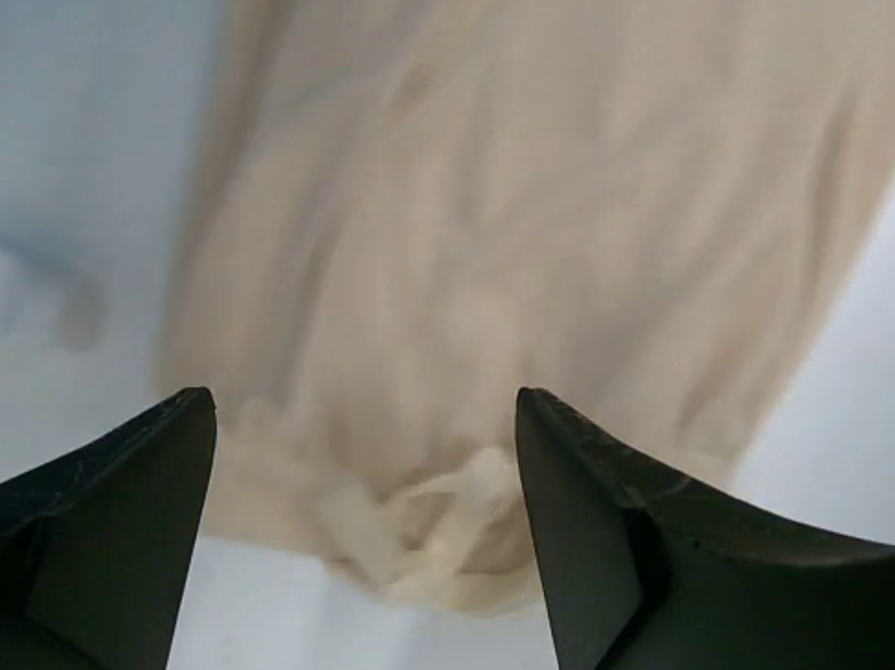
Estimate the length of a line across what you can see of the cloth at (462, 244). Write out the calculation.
Real size ~ 23.0 cm
Edge pixels: (179, 244), (862, 244)
Size in pixels = 862 - 179 = 683 px
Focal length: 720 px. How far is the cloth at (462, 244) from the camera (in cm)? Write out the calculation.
Distance = focal length * real size / size in pixels = 720 * 23.0 / 683 = 24.2 cm
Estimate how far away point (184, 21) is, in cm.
24.9
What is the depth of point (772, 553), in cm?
6.2
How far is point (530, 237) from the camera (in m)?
0.240
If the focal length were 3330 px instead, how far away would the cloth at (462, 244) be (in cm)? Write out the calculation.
Distance = focal length * real size / size in pixels = 3330 * 23.0 / 683 = 112.1 cm
